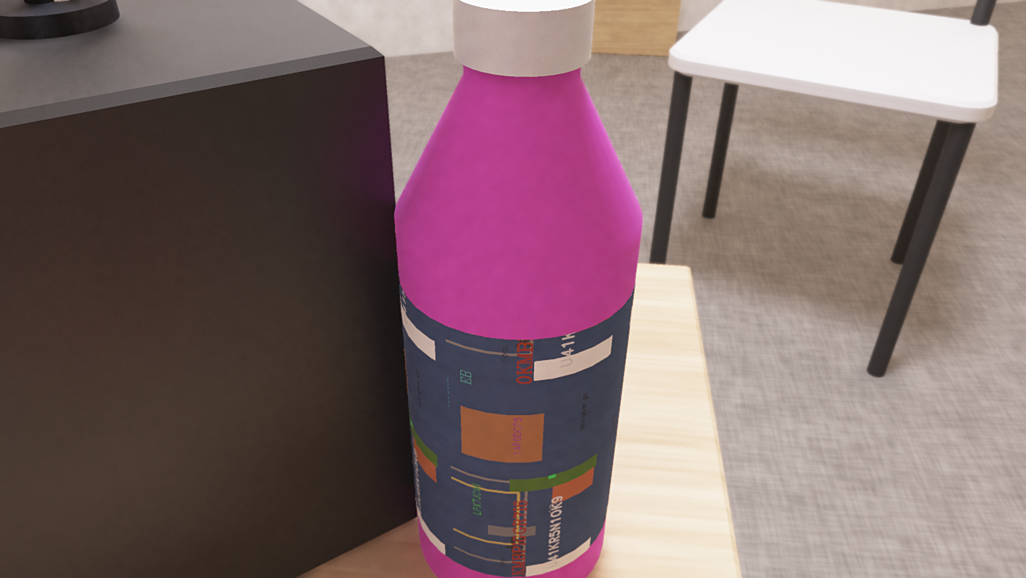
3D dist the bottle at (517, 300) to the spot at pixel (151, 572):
0.125 meters
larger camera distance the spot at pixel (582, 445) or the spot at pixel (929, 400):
the spot at pixel (929, 400)
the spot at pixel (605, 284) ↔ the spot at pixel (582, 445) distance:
0.049 meters
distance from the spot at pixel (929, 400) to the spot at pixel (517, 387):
1.238 meters
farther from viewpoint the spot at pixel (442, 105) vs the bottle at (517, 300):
the spot at pixel (442, 105)
